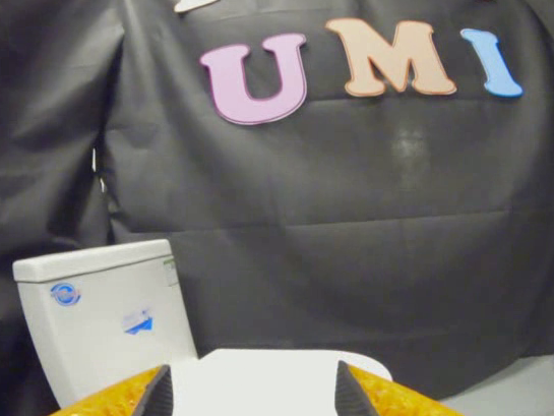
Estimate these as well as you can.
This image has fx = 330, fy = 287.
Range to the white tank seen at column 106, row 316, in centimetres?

Its depth is about 48cm.

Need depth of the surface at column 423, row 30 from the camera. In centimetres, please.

Maybe 79cm.

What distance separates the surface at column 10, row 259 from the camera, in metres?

It's about 0.50m away.

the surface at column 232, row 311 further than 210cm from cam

Nope.

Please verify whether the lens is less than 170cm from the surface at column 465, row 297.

Yep.

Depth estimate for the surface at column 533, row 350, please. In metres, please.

It's 0.77m away.

